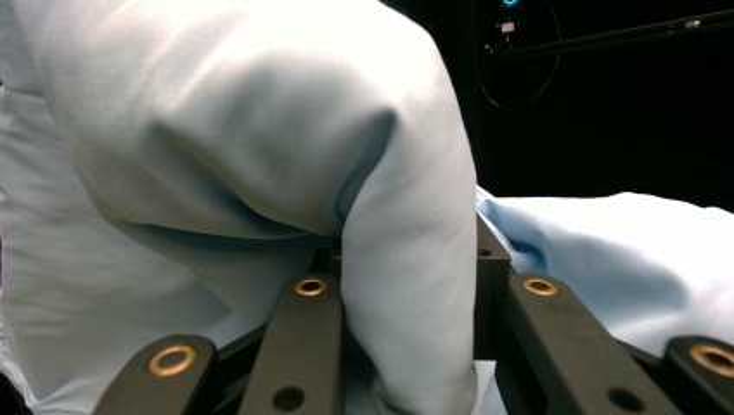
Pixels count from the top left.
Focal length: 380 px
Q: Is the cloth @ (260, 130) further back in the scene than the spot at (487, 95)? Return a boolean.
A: False
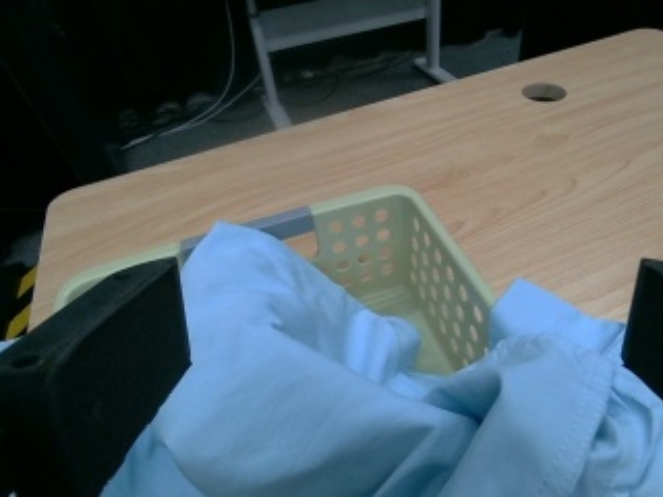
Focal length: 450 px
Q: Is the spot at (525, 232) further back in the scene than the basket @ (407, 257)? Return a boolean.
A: True
